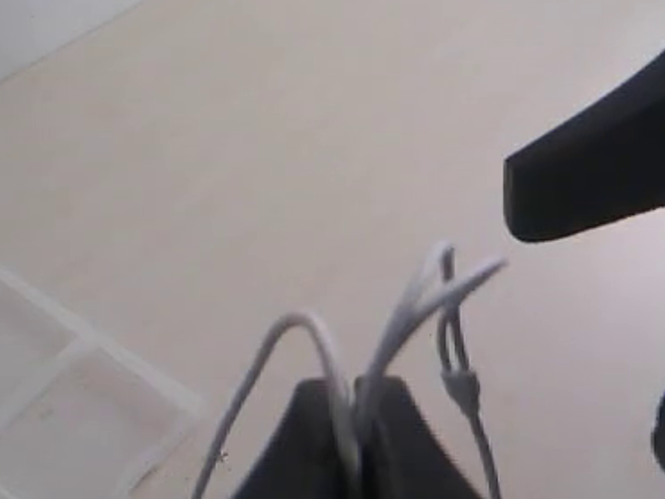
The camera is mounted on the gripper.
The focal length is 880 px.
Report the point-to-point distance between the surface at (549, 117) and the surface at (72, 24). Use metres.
0.420 meters
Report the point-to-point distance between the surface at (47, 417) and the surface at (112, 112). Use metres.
0.281 meters
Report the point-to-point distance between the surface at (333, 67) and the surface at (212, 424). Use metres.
0.360 meters
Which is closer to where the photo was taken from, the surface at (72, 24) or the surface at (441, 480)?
the surface at (441, 480)
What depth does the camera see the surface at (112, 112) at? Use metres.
0.724 meters
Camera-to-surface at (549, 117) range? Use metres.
0.741 meters
